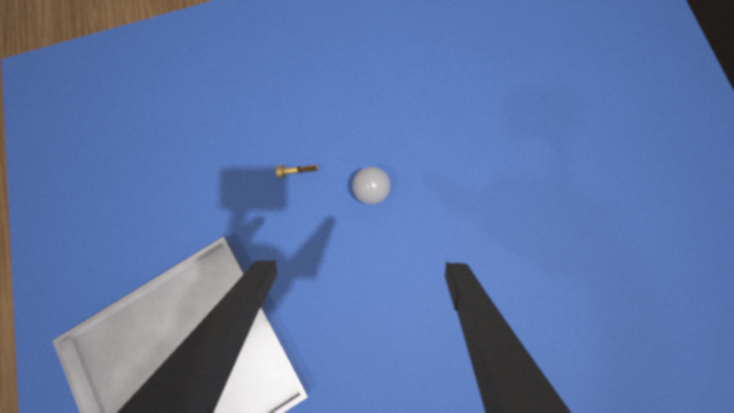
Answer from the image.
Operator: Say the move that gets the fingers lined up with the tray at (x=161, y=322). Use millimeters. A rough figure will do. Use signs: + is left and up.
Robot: 223, -187
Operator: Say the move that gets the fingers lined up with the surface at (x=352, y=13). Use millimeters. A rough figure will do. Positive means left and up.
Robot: 28, 123
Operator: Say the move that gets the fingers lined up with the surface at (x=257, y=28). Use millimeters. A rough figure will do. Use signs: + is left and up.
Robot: 148, 106
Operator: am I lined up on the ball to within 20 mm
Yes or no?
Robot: no
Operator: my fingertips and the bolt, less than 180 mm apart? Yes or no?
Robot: no
